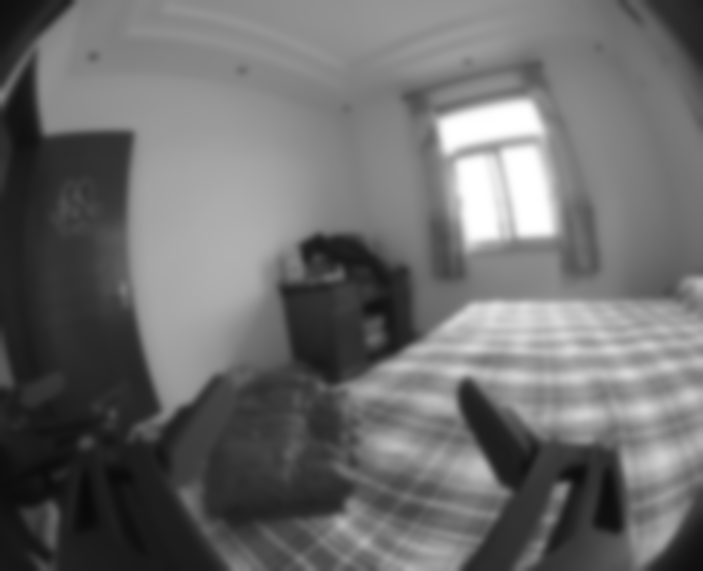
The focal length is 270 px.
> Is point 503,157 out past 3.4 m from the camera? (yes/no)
no
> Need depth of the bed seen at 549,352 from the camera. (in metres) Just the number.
0.60
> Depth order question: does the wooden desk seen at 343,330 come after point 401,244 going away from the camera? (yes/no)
no
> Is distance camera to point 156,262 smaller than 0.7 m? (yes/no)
no
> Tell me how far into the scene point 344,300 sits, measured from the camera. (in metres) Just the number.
1.90
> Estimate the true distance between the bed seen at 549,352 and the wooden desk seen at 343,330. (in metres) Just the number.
1.43
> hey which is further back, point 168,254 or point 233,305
point 233,305
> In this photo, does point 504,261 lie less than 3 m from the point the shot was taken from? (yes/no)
yes
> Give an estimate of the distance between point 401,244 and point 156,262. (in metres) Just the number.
2.17
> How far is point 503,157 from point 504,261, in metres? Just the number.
0.96
